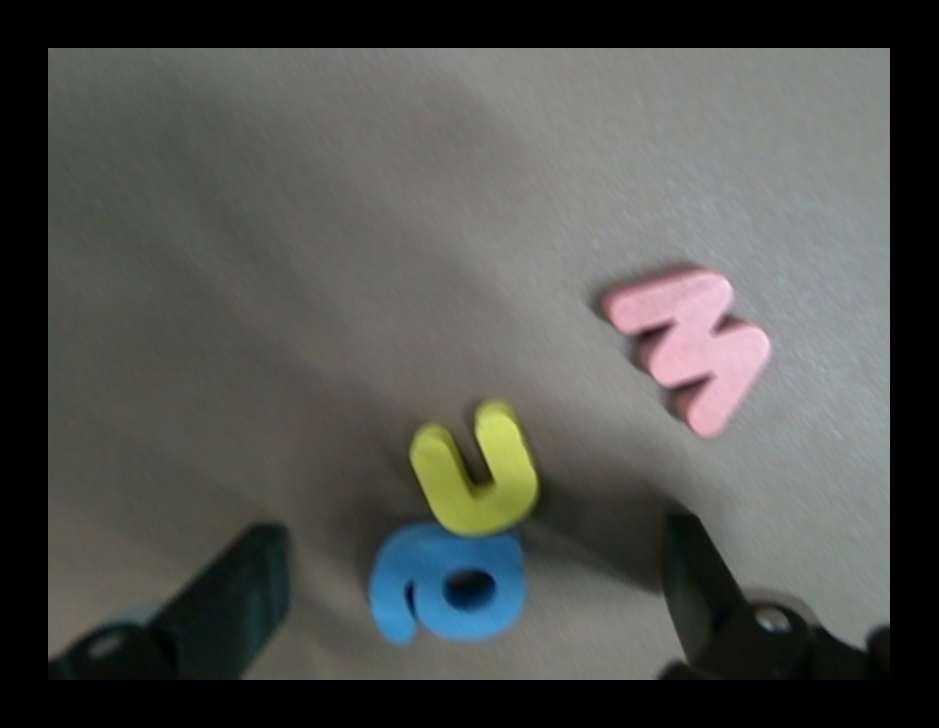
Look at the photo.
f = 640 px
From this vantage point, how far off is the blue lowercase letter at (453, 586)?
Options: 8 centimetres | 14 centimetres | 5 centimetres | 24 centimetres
14 centimetres

